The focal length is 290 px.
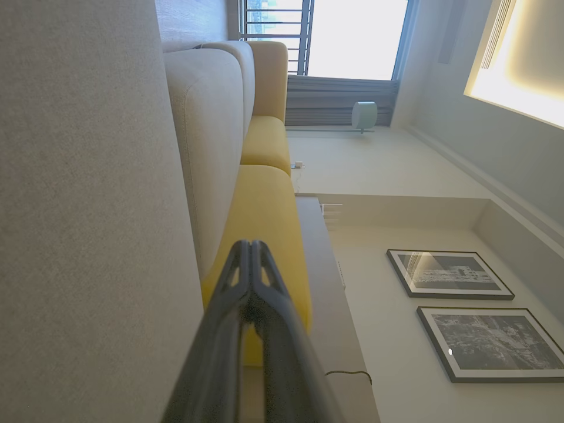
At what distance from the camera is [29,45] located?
125 mm

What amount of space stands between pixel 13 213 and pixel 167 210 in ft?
0.673

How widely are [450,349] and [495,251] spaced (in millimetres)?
921

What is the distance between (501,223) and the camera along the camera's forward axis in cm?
188.7

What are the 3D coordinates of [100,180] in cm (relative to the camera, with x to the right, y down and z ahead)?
(-13.2, -2.2, 19.2)

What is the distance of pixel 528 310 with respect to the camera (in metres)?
1.525

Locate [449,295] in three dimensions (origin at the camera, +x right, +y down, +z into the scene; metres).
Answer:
(0.862, 0.437, 1.584)

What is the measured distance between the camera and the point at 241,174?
1516 mm

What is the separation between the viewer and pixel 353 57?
320.8 cm

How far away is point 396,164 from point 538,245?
109.5cm

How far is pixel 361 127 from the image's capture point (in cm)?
311.6

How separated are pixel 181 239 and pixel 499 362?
1488 millimetres

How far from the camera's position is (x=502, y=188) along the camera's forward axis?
2043 mm

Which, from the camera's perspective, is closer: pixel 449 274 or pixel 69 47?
pixel 69 47

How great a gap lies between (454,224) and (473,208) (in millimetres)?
159

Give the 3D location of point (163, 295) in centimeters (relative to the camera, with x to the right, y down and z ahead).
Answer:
(-13.8, 9.8, 32.2)

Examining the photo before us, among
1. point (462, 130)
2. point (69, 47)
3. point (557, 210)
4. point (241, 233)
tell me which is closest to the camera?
point (69, 47)

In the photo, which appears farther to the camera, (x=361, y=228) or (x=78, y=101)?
(x=361, y=228)

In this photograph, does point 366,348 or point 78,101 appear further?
point 366,348

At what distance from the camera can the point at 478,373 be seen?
122.5 centimetres

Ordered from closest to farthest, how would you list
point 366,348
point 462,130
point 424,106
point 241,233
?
point 241,233 → point 366,348 → point 462,130 → point 424,106

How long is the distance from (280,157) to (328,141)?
131.1 cm

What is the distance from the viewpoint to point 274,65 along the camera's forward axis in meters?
2.396
